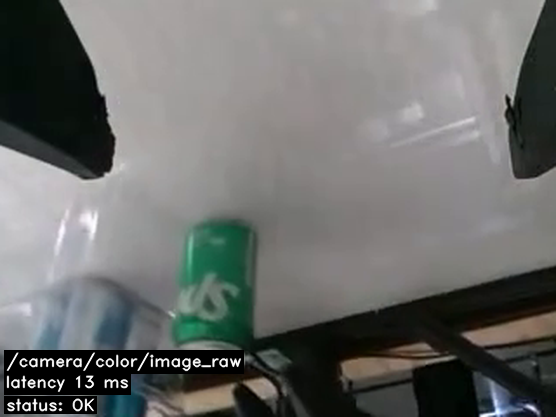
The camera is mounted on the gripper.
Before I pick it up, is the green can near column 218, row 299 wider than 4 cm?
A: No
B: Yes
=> B
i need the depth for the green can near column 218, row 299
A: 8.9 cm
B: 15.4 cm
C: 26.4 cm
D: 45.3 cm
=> D
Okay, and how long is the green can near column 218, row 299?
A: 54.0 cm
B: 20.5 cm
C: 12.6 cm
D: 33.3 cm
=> C
